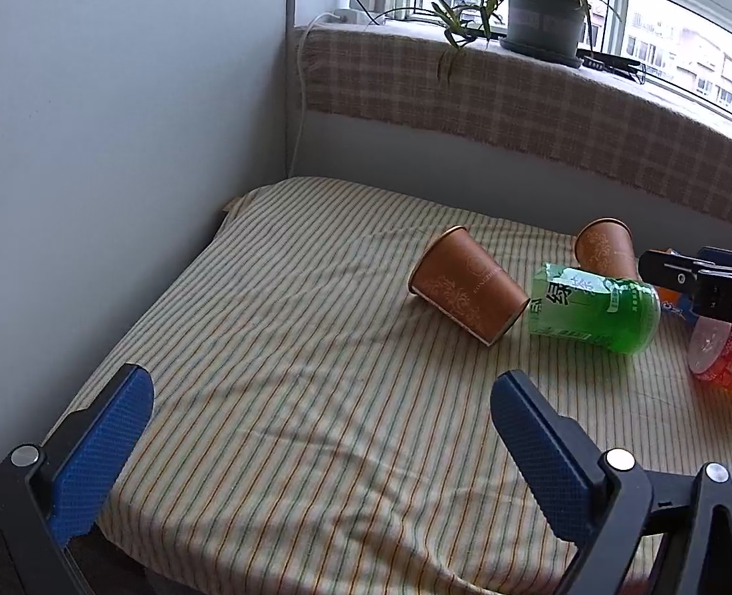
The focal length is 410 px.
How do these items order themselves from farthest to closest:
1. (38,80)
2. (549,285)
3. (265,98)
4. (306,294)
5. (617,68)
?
(617,68) > (265,98) > (306,294) > (549,285) > (38,80)

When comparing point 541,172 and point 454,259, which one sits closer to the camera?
point 454,259

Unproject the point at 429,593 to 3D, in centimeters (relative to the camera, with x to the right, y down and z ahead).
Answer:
(4.0, 16.3, 18.0)

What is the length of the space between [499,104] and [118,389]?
55.7 cm

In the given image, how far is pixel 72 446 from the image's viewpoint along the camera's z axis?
0.07m

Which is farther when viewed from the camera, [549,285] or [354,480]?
[549,285]

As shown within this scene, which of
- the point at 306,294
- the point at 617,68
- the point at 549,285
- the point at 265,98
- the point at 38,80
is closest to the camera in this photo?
the point at 38,80

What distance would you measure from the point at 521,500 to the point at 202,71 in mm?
488

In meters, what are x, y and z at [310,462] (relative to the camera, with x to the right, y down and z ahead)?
(-0.032, 0.102, 0.235)

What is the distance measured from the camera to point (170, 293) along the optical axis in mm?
343

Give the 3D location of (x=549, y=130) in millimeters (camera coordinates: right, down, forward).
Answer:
(263, -223, 499)

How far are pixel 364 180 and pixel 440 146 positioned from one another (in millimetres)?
133

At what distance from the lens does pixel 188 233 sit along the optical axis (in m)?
0.45

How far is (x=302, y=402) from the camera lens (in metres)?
0.27

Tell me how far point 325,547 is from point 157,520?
97mm

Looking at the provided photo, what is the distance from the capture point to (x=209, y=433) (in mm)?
238

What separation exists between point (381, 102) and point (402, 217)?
0.20 metres

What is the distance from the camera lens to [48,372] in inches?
11.13

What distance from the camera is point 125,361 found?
0.889ft

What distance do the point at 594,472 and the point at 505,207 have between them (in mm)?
565

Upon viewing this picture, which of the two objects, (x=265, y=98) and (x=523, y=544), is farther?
(x=265, y=98)

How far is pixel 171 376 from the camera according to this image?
0.27 m

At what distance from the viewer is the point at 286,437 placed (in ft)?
0.81
